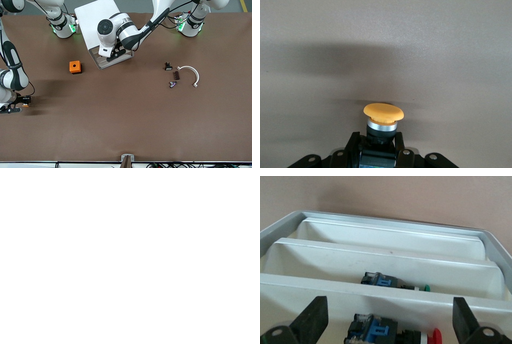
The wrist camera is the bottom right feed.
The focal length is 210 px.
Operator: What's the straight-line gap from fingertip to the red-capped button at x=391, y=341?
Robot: About 0.028 m
